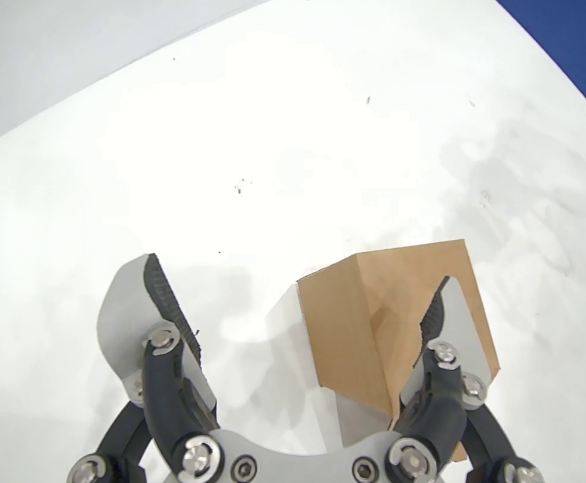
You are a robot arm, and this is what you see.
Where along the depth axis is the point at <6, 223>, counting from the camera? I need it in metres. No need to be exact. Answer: about 0.18 m
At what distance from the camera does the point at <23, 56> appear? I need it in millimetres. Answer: about 952 mm
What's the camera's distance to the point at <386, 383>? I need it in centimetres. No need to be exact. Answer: about 13 cm
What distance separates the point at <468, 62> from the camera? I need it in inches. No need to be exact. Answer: about 15 in
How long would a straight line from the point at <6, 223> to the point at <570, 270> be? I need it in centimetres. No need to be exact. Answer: about 54 cm
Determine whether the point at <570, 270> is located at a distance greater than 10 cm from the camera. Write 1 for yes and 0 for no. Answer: 1
